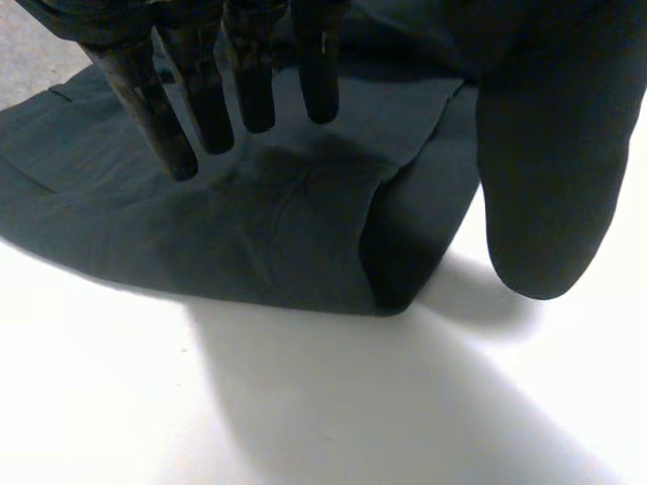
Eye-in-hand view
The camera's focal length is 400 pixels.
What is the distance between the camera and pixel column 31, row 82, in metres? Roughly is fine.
0.52 m
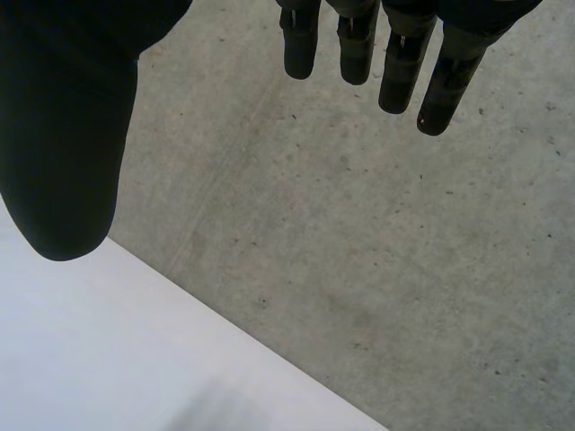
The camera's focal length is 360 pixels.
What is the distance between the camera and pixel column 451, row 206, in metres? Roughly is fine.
0.64 m
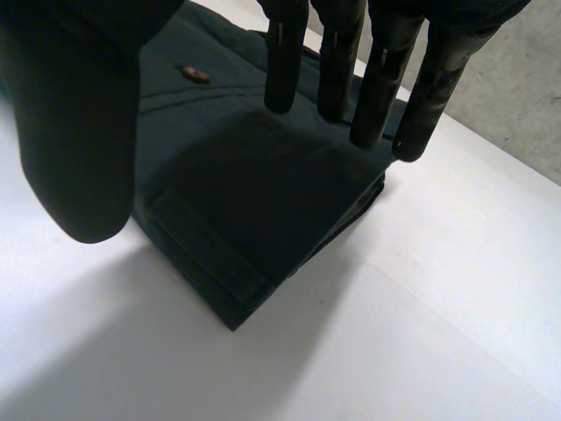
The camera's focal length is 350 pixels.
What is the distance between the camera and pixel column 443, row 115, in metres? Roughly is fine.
0.63 m
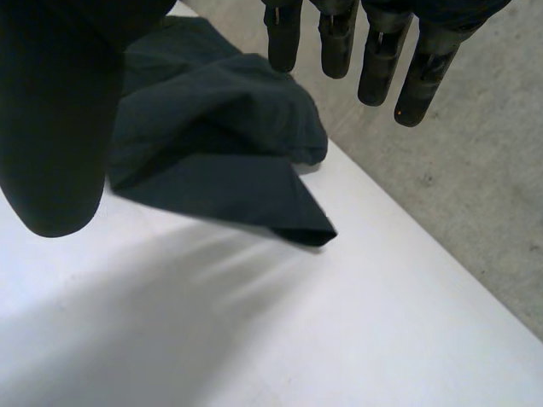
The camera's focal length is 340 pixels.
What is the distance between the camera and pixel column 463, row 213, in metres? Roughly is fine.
0.62 m
